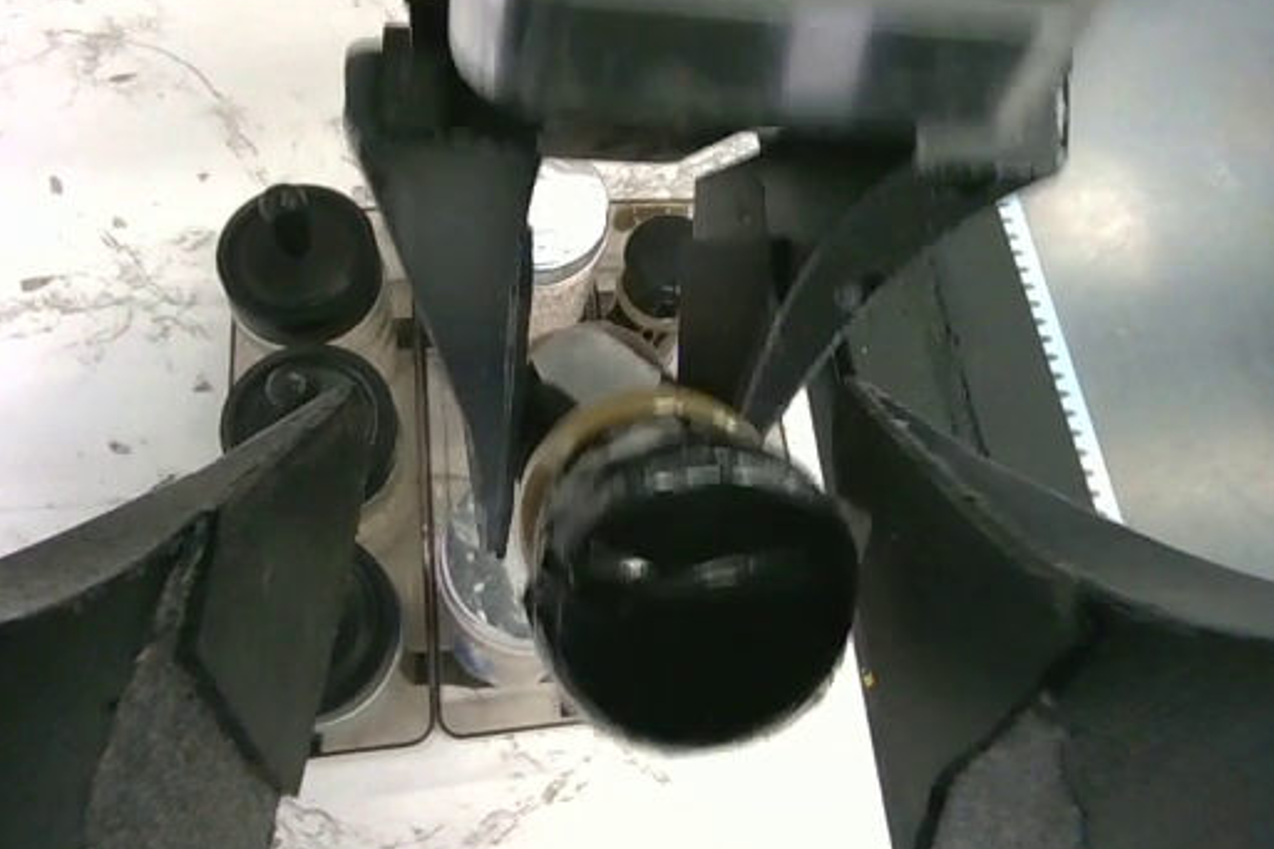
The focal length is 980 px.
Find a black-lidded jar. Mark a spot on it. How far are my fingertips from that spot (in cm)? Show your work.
Where the fingertips would meet: pixel (596, 411), depth ≈ 14.9 cm
Black-lidded jar: pixel (299, 249), depth ≈ 37.5 cm
Ahead = object depth - fingertip depth = 37.5 - 14.9 = 22.6 cm
Right of the fingertips ≈ -11.7 cm
Down from the fingertips ≈ -3.4 cm
Straight-line distance = √(ahead² + right² + down²) = √(22.6² + (-11.7)² + (-3.4)²) = 25.7 cm
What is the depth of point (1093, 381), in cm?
53.2
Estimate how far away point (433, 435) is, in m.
0.466
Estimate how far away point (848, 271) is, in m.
0.147
